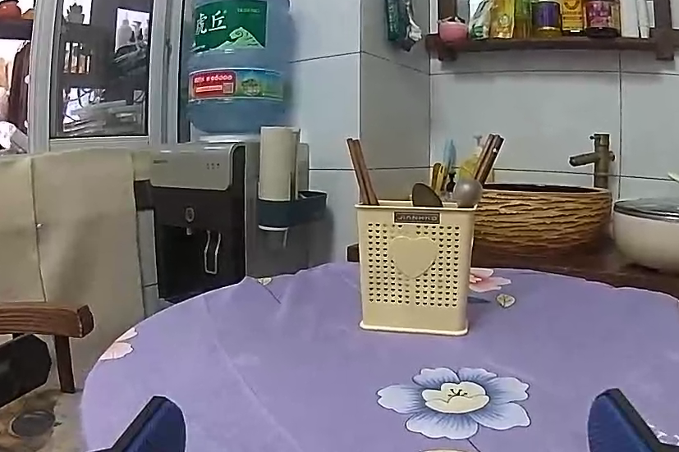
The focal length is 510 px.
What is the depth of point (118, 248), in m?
1.164
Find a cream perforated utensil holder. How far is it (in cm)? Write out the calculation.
Position in the image: (414, 252)
Edges: (359, 263), (469, 271)
Span in the image = √((469 - 359)² + (271 - 263)²) = 110 px
Physical span ≈ 13.1 cm
Depth = focal length × physical span / span in the image = 510 × 13.1 / 110 = 60.7 cm
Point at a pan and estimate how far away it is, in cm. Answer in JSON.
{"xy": [660, 234], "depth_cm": 85.6}
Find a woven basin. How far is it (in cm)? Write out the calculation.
Position in the image: (514, 215)
Edges: (541, 251), (544, 184)
Span in the image = √((544 - 541)² + (251 - 184)²) = 67 px
Physical span ≈ 14.1 cm
Depth = focal length × physical span / span in the image = 510 × 14.1 / 67 = 107.3 cm
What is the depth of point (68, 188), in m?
1.021
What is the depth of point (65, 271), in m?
1.029
